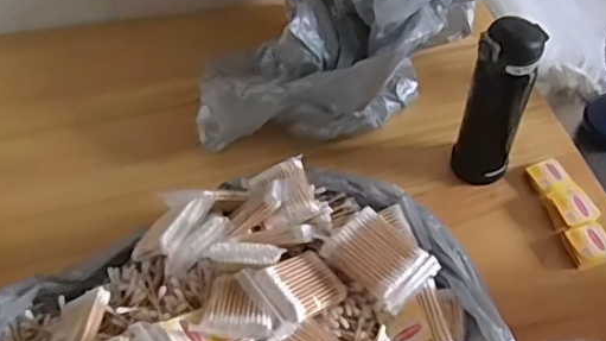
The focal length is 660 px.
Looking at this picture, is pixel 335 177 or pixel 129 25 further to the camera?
pixel 129 25

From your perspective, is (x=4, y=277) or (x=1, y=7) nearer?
(x=4, y=277)

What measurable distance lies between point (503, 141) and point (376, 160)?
0.17 meters

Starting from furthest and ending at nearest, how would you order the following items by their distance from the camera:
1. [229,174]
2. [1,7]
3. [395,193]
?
[1,7] → [229,174] → [395,193]

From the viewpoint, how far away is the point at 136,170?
81.5 cm

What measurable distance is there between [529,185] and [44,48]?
687 millimetres

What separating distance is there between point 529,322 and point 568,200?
160mm

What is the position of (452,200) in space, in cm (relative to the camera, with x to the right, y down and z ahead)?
(17.7, 3.5, 77.2)

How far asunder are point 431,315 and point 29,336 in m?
0.35

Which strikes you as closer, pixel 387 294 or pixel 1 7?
pixel 387 294

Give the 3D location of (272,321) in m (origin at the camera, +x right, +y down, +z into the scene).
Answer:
(-0.024, 0.119, 0.532)

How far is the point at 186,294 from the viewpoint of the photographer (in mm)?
605

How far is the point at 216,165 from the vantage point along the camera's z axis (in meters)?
0.80

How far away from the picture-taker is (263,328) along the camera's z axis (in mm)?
530

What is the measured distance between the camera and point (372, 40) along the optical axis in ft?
2.48

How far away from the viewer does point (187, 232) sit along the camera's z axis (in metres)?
0.59

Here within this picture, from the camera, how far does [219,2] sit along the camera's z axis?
3.315 feet

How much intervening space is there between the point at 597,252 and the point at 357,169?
30.6cm

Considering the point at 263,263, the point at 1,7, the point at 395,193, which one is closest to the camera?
the point at 263,263

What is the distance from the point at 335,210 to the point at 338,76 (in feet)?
0.51

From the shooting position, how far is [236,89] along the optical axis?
2.520ft

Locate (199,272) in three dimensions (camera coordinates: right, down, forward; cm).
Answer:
(-9.3, 9.3, 61.7)

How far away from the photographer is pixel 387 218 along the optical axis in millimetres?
636
